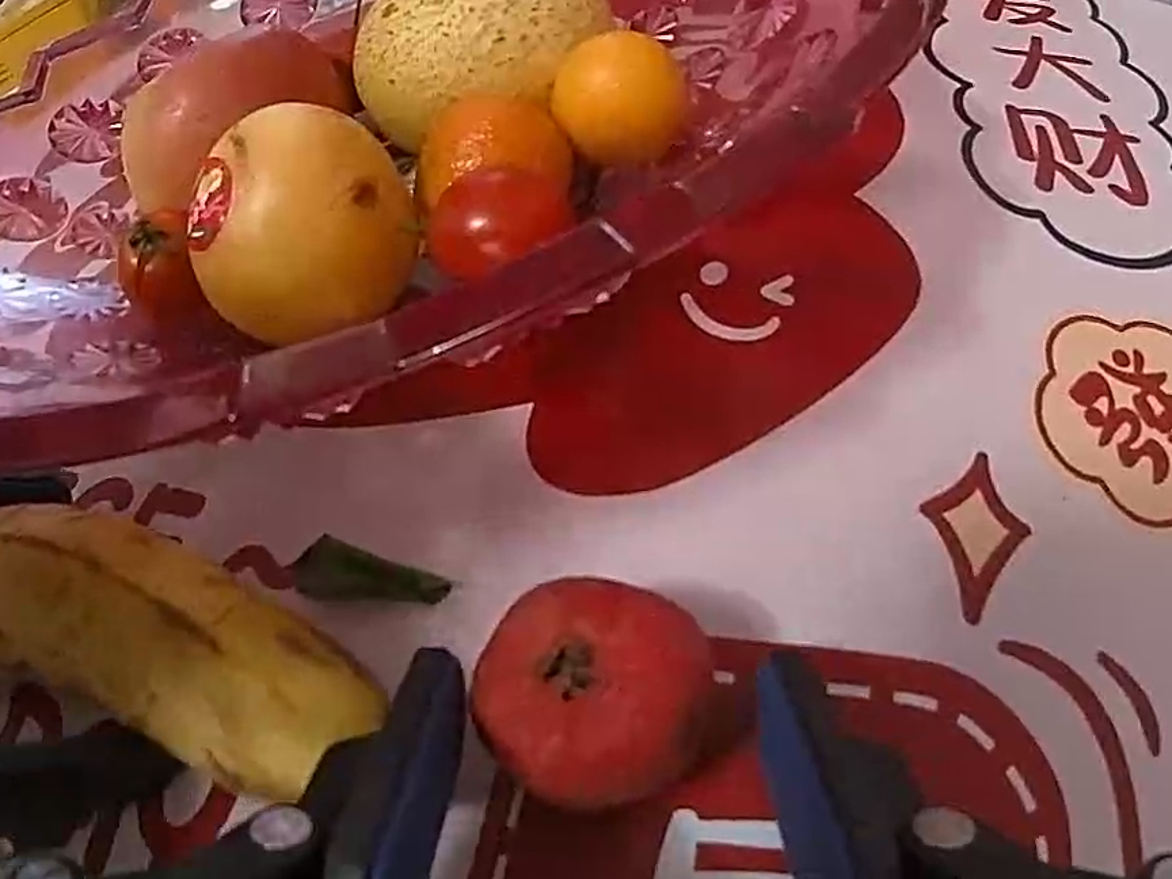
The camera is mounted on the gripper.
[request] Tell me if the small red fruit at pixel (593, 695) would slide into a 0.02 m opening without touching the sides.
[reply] No
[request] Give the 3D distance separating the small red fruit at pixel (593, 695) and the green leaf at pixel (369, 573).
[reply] I'd say 0.065 m.
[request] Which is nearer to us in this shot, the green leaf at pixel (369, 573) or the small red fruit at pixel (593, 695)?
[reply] The nearer one is the small red fruit.
